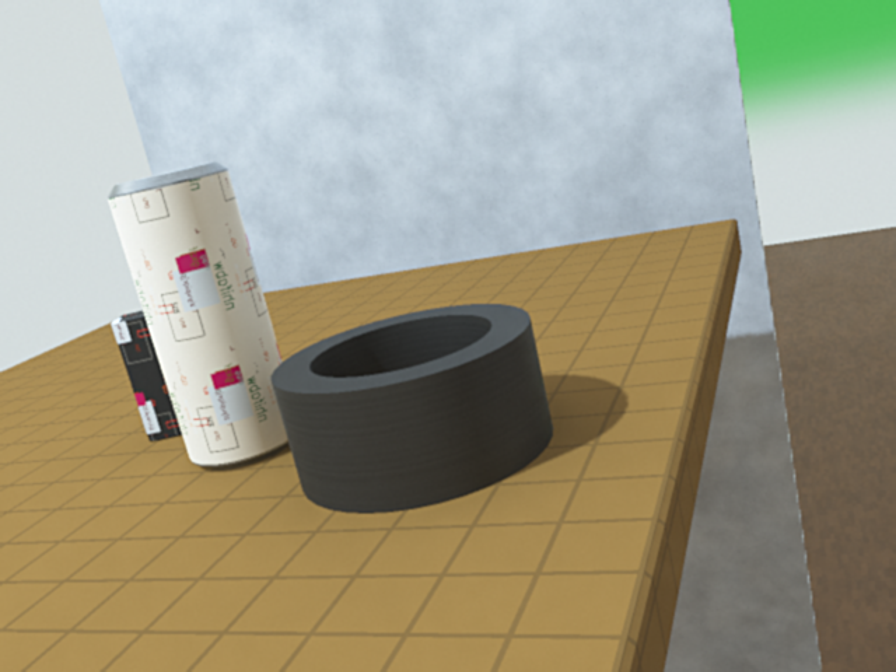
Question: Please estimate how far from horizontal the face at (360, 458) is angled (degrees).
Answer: 90

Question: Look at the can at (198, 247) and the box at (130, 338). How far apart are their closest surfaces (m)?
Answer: 0.037

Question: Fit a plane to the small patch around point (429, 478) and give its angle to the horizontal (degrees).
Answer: 90

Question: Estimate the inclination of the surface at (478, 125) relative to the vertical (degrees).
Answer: 0

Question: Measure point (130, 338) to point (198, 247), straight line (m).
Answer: 0.106

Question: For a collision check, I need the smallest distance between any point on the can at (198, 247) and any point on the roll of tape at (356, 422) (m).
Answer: 0.023

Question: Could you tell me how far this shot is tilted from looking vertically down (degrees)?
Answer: 76

